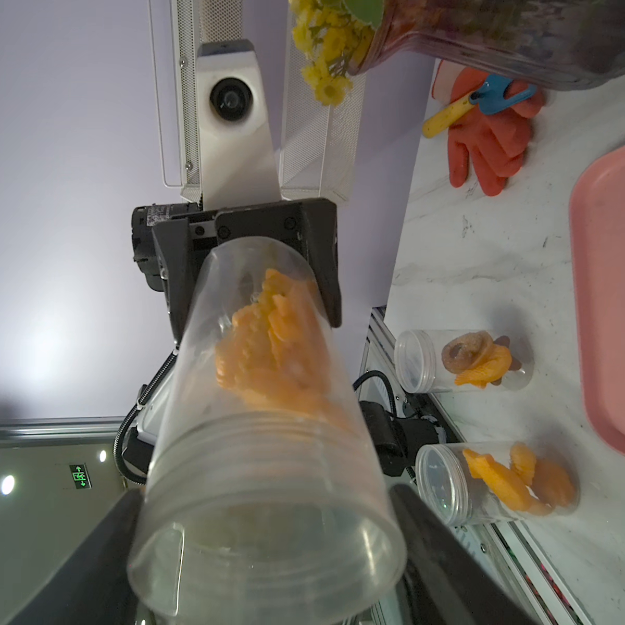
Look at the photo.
Q: What's the planar correction from the current tool axis to the jar at <560, 44> in cm?
A: 21.7 cm right, 13.3 cm up
Q: How far must you still advance to be level with the jar at <560, 44> in cm?
A: around 25.1 cm
